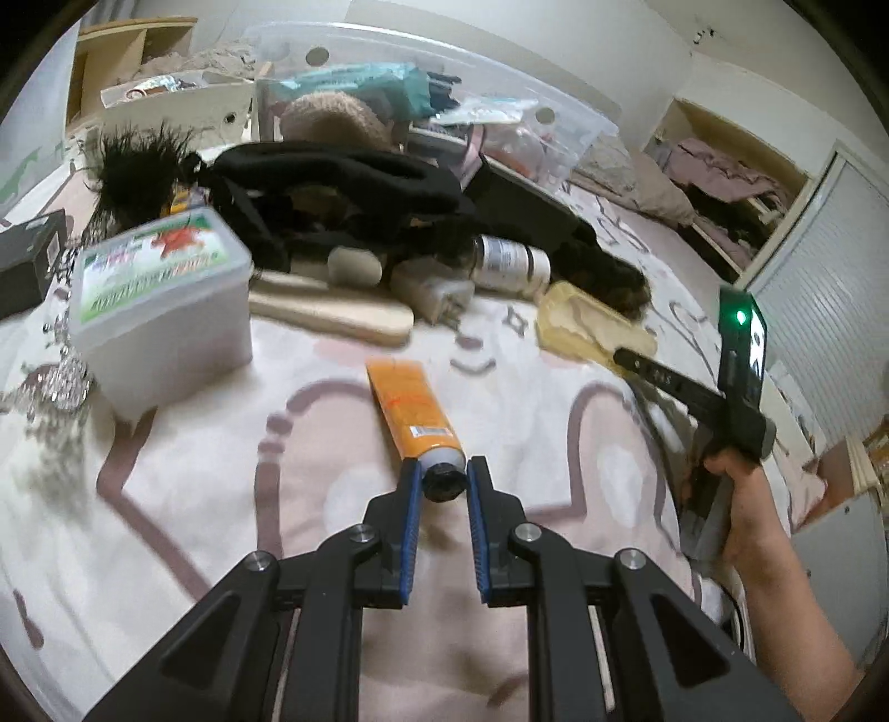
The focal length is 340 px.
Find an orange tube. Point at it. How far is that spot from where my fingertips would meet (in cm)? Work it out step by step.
Where the fingertips would meet: pixel (440, 469), depth ~ 13.1 cm
Orange tube: pixel (421, 430), depth ~ 13.8 cm
Forward = object depth - fingertip depth = 13.8 - 13.1 = 0.7 cm
Right of the fingertips ~ -0.8 cm
Down from the fingertips ~ -1.5 cm
Total distance = sqrt(forward**2 + right**2 + down**2) = sqrt(0.7**2 + (-0.8)**2 + (-1.5)**2) = 1.8 cm
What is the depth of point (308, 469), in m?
0.149
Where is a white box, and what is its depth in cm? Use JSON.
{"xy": [159, 296], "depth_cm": 10.5}
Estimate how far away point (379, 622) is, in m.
0.113
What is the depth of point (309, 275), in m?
0.221
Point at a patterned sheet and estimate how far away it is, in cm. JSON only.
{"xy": [566, 425], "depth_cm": 22.6}
